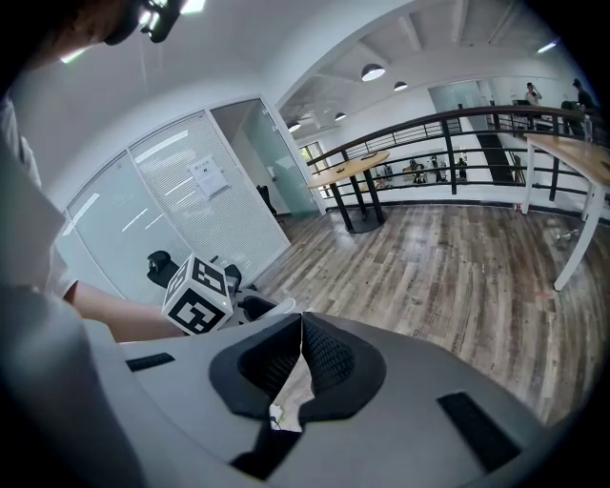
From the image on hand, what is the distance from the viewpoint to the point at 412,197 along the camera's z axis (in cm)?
155.7

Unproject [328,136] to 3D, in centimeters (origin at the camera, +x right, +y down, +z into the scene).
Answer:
(132.1, -541.4, 650.8)

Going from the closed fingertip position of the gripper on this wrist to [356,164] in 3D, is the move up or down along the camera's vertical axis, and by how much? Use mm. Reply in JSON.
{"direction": "up", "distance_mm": 853}

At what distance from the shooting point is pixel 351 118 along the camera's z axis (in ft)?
17.735

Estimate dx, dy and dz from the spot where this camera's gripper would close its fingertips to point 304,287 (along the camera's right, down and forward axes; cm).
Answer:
(2.2, 42.0, 130.8)

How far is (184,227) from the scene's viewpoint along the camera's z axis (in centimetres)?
142.0

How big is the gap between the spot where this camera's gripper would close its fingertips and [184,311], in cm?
13.4

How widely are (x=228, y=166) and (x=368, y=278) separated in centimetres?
207.1

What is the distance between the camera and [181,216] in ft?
4.567

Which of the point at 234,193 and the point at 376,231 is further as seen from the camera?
the point at 234,193

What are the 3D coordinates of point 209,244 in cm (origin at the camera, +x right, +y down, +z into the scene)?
(-116.4, 4.8, 160.9)

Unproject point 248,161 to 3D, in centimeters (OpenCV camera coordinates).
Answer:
(-116.9, -169.3, 275.3)

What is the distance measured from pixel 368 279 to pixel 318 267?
575 mm

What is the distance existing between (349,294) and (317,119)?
5817 mm

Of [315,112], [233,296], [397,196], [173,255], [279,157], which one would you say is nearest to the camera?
[233,296]

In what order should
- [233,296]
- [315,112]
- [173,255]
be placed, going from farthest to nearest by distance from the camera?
[315,112] > [173,255] > [233,296]

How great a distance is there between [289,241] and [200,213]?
1414 mm

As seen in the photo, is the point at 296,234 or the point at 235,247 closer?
the point at 235,247

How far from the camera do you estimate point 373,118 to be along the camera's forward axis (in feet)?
15.838

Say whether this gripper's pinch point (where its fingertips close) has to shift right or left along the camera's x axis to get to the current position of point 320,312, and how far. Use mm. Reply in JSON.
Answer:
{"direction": "right", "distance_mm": 151}

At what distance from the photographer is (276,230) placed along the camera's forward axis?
2.152m

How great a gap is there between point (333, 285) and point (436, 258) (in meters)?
0.896

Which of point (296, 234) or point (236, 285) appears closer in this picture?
point (236, 285)

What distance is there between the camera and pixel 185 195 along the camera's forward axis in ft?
4.569

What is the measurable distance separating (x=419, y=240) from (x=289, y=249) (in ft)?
5.598

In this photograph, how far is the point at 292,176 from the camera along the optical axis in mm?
2532

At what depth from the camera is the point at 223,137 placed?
1546mm
